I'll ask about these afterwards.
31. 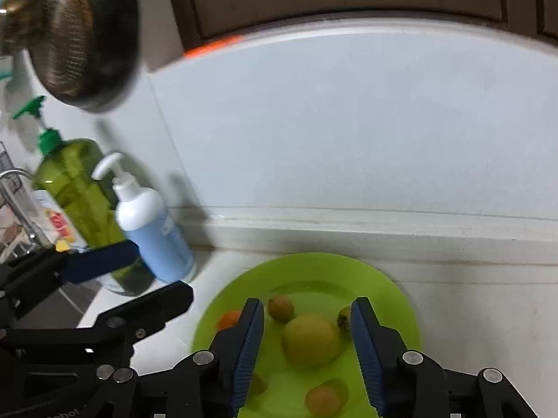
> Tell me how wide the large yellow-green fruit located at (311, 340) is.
Looks like 0.049 m.
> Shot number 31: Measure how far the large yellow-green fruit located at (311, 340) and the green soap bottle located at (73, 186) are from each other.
approx 0.293 m
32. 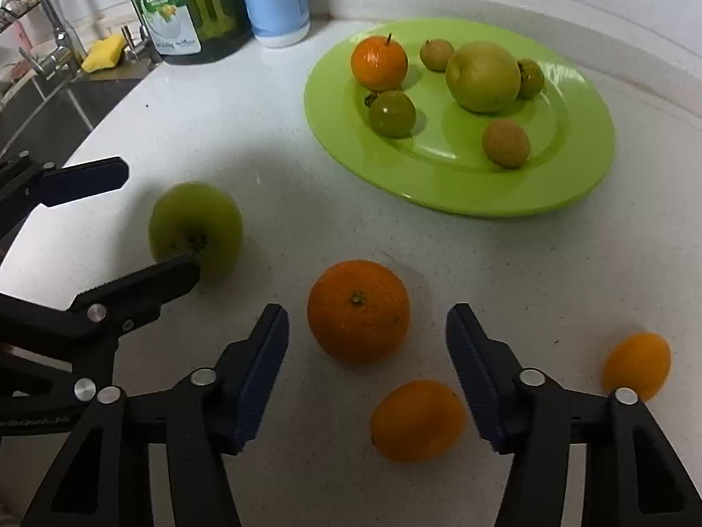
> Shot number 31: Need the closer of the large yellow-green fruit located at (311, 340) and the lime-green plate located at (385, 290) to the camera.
That's the large yellow-green fruit.
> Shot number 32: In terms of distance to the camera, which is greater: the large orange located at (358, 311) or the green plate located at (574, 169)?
The green plate is farther.
